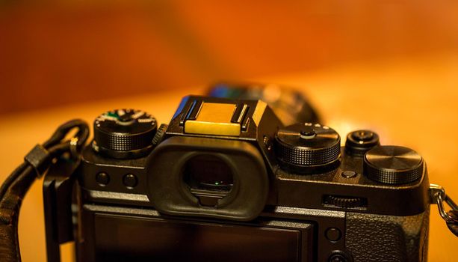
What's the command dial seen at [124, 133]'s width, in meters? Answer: 0.021 meters
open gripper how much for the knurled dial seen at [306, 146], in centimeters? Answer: 2.1 centimeters
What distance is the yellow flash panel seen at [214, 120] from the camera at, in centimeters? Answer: 37.6 centimeters
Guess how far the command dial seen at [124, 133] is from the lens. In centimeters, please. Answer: 38.8 centimeters
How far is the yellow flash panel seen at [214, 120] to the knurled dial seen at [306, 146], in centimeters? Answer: 3.2 centimeters
